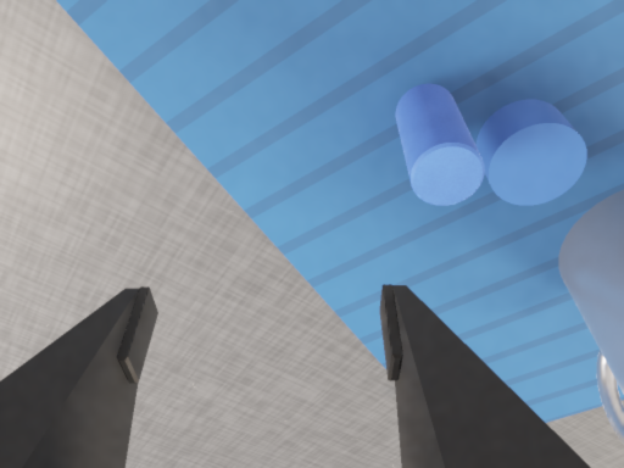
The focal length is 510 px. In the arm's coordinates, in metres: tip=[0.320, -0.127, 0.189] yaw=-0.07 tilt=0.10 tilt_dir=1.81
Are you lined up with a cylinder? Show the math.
Cylinder: pixel (438, 146)
Where the gripper would land: (304, 44)
Offset right in the picture ≈ 0.051 m
Offset up in the picture ≈ -0.019 m
Picture right, in the arm's axes = (cos(yaw), sin(yaw)) = (cos(-0.07), sin(-0.07)) = (0.998, -0.070)
Picture up, in the arm's axes = (-sin(yaw), cos(yaw)) = (0.070, 0.998)
Move = offset right × picture right + offset up × picture up = 0.051 × (0.998, -0.070) + (-0.019) × (0.070, 0.998) = (0.050, -0.023) m
Goal = tip + move = (0.320, -0.127) + (0.050, -0.023) = (0.370, -0.150) m
Distance to move = √(0.050² + (-0.023)²) = 0.055 m
Lined up (within 0.02 m)? 0.055 ≥ 0.02, so no
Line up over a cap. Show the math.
Cap: pixel (530, 152)
Where the gripper would land: (304, 44)
Offset right in the picture ≈ 0.101 m
Offset up in the picture ≈ -0.040 m
Picture right, in the arm's axes = (cos(yaw), sin(yaw)) = (cos(-0.07), sin(-0.07)) = (0.998, -0.070)
Picture up, in the arm's axes = (-sin(yaw), cos(yaw)) = (0.070, 0.998)
Move = offset right × picture right + offset up × picture up = 0.101 × (0.998, -0.070) + (-0.040) × (0.070, 0.998) = (0.098, -0.047) m
Goal = tip + move = (0.320, -0.127) + (0.098, -0.047) = (0.418, -0.174) m
Distance to move = √(0.098² + (-0.047)²) = 0.109 m
Lined up before moving (within 0.02 m)? 0.109 ≥ 0.02, so no
